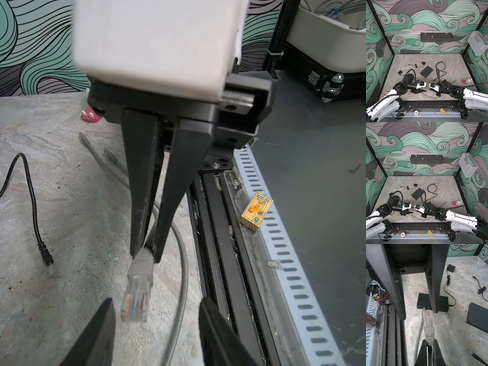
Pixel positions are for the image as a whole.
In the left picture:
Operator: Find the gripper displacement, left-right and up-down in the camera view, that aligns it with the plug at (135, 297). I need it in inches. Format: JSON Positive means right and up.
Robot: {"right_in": -0.3, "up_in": 0.1}
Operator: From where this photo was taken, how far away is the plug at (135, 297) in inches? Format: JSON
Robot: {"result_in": 3.7}
